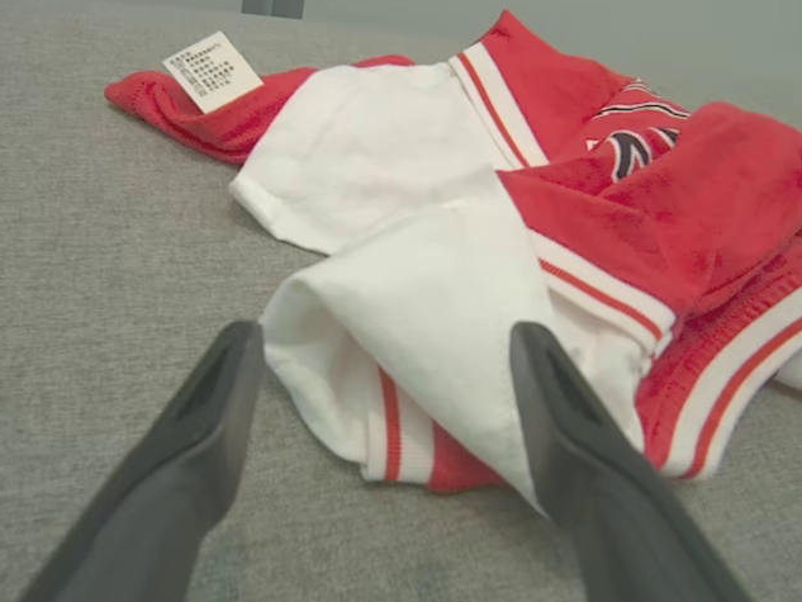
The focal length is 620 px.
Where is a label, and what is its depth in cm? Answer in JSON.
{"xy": [212, 71], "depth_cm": 22.7}
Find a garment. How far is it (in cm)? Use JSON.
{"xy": [516, 192], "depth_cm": 17.6}
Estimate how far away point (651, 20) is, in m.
0.817
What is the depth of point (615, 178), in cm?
19.2
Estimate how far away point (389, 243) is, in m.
0.150
